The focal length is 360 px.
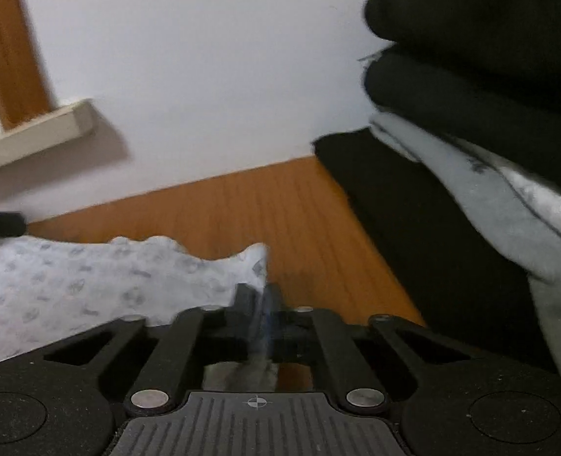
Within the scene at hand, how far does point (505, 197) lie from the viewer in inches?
7.34

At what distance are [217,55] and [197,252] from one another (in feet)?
0.583

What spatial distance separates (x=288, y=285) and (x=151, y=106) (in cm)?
21.8

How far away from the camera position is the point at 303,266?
0.757 feet

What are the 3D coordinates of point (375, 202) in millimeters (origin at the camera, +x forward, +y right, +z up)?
(257, 68, 17)

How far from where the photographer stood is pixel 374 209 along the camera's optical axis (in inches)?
9.98

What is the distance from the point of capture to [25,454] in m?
0.037

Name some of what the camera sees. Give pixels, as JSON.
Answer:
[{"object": "patterned cloth", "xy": [30, 299]}]

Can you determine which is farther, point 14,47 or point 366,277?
point 14,47

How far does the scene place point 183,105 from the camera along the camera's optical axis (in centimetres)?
32.4

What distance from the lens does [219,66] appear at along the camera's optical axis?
310mm

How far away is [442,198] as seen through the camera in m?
0.231

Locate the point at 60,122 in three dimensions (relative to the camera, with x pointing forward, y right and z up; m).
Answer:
(0.279, -0.197, 0.093)

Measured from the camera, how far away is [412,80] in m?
0.247

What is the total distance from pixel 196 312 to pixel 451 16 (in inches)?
8.03

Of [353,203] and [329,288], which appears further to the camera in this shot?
[353,203]

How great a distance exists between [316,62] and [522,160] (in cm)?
21.7
